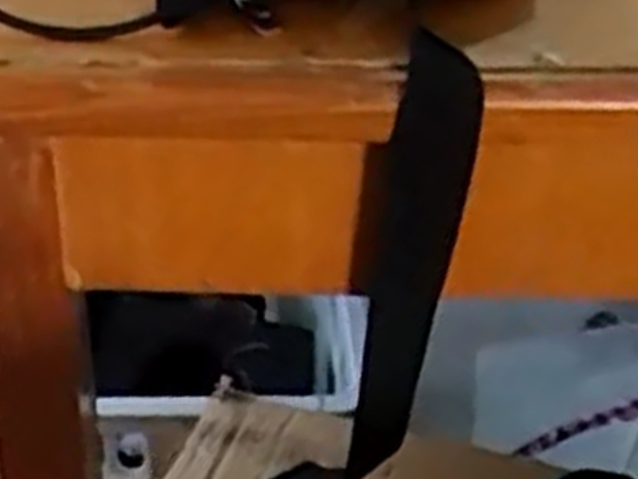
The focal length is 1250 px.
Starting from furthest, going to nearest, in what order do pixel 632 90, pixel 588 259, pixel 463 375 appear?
1. pixel 463 375
2. pixel 588 259
3. pixel 632 90

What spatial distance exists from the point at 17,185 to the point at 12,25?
7.0cm

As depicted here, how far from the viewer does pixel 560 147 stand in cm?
48.4

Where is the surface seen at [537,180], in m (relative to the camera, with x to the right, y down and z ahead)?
(0.085, -0.023, 0.498)

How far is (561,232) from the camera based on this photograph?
1.707 ft

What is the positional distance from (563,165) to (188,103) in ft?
0.482

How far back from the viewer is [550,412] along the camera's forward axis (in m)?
1.132

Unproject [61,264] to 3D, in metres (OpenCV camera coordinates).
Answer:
(-0.113, 0.011, 0.545)

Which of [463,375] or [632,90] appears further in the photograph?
[463,375]

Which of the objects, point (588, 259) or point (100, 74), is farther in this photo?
point (588, 259)

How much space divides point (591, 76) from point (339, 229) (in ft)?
0.404

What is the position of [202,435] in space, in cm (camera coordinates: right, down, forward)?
(-6.7, 11.3, 72.8)

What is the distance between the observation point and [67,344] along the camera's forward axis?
59.1 cm

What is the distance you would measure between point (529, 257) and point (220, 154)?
13.6 centimetres

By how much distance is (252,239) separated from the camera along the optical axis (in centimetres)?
53.5

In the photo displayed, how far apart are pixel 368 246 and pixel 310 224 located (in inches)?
1.04

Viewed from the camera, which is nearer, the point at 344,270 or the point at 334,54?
the point at 334,54

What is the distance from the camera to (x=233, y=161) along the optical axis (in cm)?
51.7

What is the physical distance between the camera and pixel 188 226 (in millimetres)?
534

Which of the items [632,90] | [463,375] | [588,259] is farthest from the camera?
[463,375]

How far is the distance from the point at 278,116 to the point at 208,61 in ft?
0.119

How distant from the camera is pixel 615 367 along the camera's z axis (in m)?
1.096

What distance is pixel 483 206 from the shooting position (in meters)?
0.512
